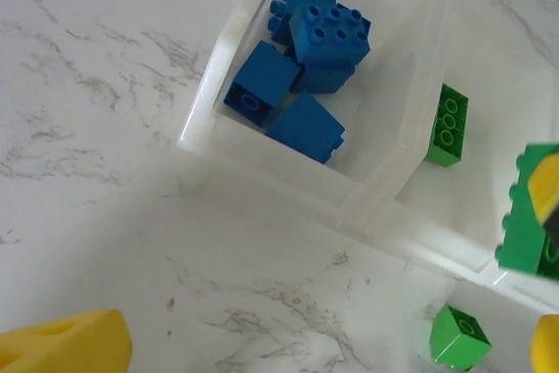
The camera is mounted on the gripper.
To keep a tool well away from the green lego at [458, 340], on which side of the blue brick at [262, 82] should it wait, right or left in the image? left
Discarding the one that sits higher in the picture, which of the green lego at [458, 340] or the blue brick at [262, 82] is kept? the green lego
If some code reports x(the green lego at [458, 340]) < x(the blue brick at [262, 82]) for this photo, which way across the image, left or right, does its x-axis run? left
